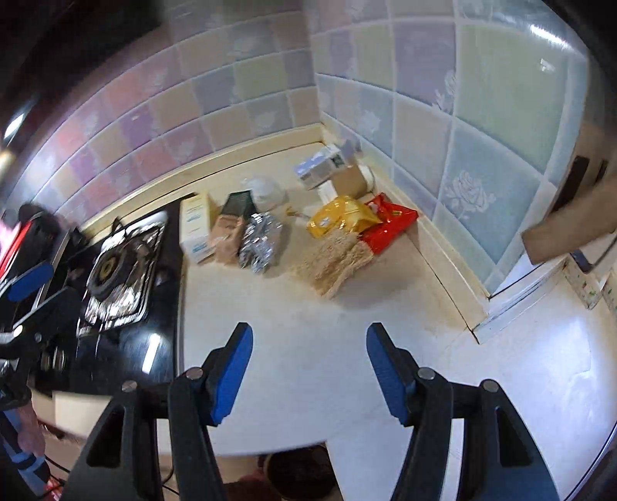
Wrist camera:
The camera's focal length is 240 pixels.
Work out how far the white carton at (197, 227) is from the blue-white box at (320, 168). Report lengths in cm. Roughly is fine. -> Looks like 22 cm.
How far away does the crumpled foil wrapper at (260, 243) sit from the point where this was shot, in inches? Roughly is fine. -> Close to 11 in.
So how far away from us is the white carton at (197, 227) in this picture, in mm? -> That's 322 mm.
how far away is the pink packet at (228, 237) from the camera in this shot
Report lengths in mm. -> Estimated at 285 mm.
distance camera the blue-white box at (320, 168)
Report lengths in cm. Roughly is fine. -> It's about 37 cm away.
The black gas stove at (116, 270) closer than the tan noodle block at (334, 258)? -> nope
